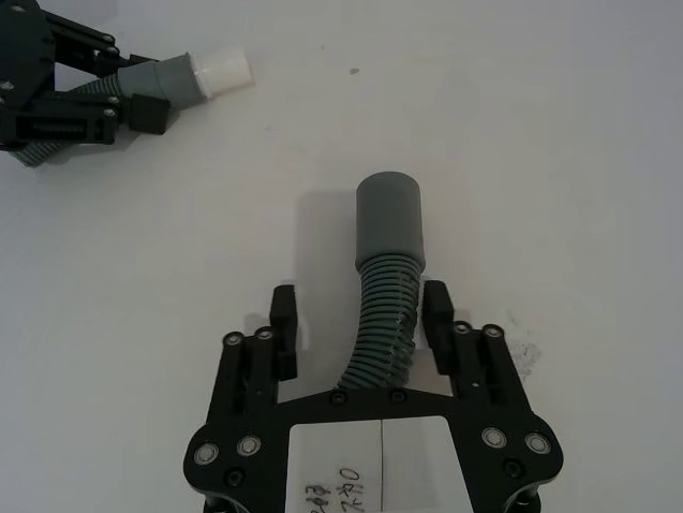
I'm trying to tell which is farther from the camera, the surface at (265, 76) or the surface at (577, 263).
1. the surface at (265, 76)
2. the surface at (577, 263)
1
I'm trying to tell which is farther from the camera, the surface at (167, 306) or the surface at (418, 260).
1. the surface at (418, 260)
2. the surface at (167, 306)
2
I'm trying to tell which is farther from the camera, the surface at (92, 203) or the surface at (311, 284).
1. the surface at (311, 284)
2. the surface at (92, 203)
2
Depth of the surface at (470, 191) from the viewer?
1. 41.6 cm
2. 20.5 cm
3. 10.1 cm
2
